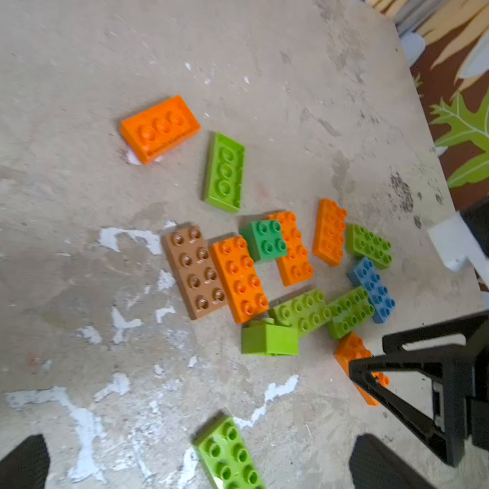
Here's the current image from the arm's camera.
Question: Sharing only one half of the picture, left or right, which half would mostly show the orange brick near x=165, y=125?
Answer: Left.

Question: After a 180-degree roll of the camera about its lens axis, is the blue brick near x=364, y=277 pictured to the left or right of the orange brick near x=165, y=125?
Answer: Left.

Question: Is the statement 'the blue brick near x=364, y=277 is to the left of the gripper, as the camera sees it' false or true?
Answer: False.

